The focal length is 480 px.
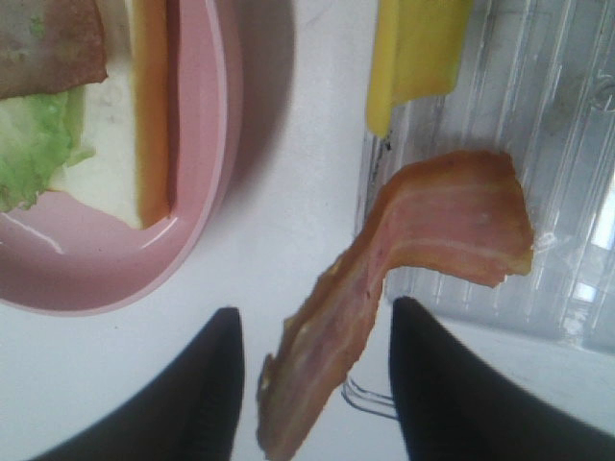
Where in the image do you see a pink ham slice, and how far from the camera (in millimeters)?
[431,230], 172 millimeters

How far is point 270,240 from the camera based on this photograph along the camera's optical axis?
20.7 cm

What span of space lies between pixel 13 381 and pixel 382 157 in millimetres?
265

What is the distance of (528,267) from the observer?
6.63 inches

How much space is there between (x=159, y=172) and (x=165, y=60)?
0.043 meters

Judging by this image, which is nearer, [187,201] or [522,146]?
[522,146]

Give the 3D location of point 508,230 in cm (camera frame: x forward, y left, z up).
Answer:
(16.5, -6.9, -0.6)

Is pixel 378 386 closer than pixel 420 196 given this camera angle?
No

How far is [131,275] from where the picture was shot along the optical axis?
0.206 m

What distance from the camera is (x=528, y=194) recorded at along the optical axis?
0.169m

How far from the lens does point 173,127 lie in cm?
19.1

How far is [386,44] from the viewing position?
0.093 meters

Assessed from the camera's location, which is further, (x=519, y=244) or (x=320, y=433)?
(x=320, y=433)

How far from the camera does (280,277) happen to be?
0.695 ft

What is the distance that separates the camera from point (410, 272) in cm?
19.3

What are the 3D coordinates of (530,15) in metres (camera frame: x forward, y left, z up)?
(0.151, -0.069, 0.061)

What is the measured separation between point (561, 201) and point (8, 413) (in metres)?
0.337

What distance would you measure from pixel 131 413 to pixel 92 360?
0.217 m
